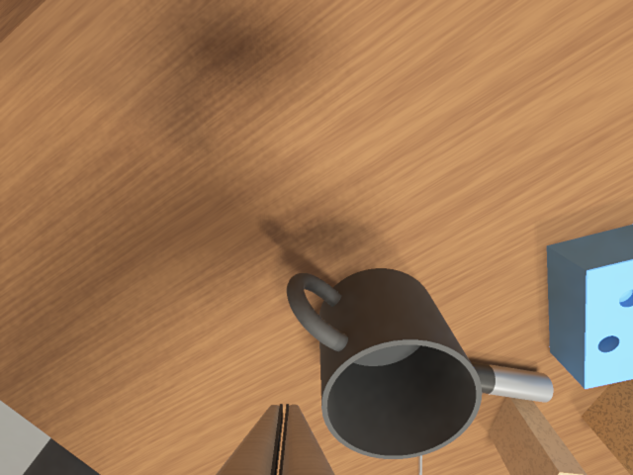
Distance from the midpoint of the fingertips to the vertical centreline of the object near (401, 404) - 0.080 metres
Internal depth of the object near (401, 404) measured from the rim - 0.070 metres
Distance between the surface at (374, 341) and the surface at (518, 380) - 0.155 metres
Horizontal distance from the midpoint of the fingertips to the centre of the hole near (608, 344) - 0.202 metres
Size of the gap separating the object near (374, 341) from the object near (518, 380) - 0.029 metres
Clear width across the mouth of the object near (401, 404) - 0.078 metres
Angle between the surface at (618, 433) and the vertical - 0°
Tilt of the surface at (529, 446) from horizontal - 90°
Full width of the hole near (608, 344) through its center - 0.013 metres
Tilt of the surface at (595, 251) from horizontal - 90°
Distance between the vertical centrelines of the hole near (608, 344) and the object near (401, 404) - 0.140 metres
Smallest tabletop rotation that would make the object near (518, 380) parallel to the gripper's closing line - 12°
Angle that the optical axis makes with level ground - 68°
